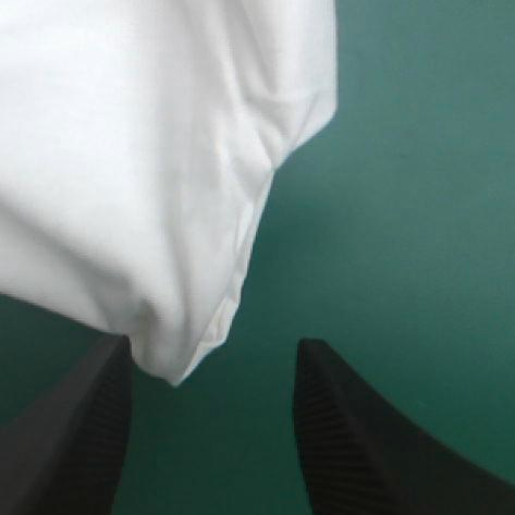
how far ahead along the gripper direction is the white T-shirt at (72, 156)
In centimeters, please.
4.6cm ahead.
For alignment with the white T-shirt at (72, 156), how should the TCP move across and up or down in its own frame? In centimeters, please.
Shift 3.9cm left and 4.0cm up.
